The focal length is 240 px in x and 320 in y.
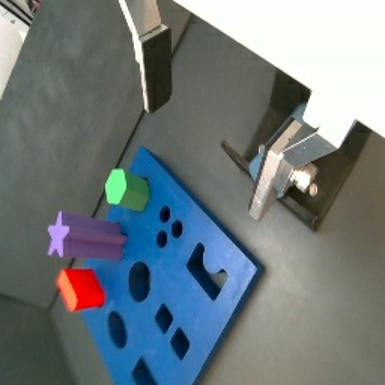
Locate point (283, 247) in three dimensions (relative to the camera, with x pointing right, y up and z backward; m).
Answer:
(0.123, -0.051, -0.301)

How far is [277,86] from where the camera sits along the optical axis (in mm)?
308

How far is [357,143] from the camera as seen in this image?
0.261 m

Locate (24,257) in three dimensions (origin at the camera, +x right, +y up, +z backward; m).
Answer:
(-0.328, -0.096, -0.469)

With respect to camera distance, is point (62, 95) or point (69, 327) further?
point (69, 327)

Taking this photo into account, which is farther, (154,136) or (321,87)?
(154,136)

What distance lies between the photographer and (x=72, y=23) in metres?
0.394

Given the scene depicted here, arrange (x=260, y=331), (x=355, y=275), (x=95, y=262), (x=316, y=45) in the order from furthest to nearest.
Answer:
(x=95, y=262)
(x=260, y=331)
(x=355, y=275)
(x=316, y=45)

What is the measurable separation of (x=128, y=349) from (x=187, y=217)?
0.546 ft

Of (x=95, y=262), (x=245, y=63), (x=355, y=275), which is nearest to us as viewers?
(x=355, y=275)

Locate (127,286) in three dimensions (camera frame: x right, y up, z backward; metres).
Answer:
(-0.091, -0.104, -0.352)

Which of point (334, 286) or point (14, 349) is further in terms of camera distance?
point (14, 349)

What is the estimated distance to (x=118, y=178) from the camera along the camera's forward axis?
322mm

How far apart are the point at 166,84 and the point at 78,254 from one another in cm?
23.0

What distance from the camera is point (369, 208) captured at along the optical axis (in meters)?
0.263

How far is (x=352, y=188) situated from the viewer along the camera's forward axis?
0.895 feet

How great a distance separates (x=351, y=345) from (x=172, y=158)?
307 millimetres

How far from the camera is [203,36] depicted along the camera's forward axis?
0.412m

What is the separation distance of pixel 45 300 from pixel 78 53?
1.258 ft

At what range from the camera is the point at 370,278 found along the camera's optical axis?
0.831 ft

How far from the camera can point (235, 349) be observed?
311 millimetres

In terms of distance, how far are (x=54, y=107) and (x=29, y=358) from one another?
346mm

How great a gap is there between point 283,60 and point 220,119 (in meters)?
0.305
